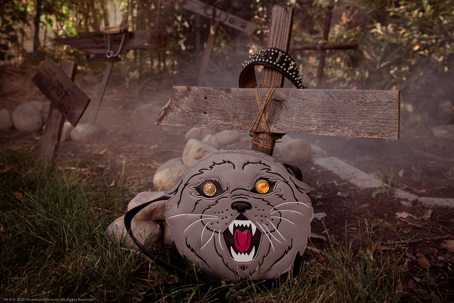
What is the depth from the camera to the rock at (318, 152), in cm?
358.6
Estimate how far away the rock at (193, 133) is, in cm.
382.6
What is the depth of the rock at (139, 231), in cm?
158.1
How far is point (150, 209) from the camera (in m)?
1.635
